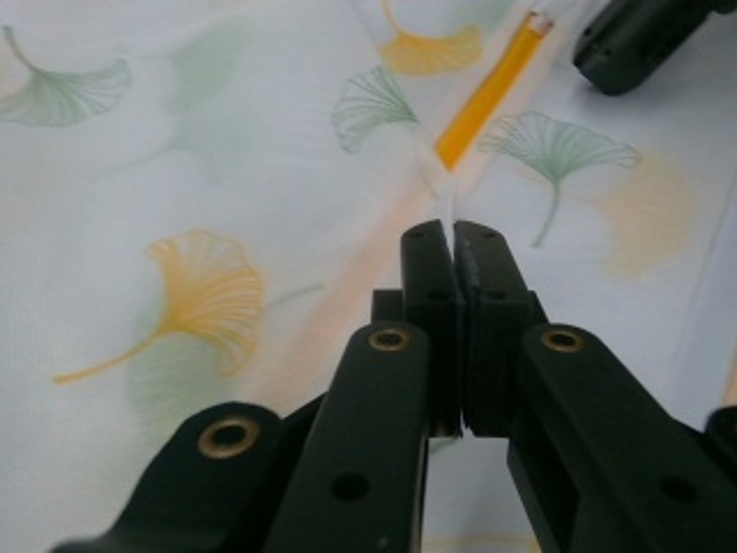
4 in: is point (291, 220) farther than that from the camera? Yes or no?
yes

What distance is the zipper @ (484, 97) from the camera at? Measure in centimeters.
The distance between the lens and the zipper @ (484, 97) is 19.0 cm.

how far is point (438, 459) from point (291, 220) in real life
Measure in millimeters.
Going straight from point (291, 220) to point (438, 459) covers 89 mm.

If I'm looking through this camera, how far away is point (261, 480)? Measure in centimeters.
The range from the camera to point (261, 480) is 5.8 cm.

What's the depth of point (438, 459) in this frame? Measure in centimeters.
The camera sees point (438, 459) at a depth of 13.1 cm.

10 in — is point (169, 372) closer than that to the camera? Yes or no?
yes

